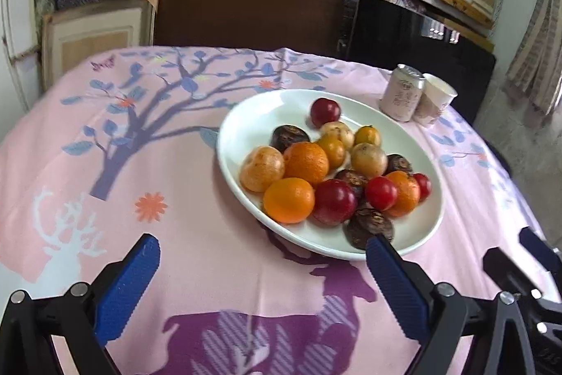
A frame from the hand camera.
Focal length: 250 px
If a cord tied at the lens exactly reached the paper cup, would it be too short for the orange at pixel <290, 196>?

No.

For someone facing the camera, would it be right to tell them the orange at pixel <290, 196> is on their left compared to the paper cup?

No.

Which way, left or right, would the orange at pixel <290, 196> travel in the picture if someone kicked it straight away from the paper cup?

Left.

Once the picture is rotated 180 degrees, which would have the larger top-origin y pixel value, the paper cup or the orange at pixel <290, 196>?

The paper cup.

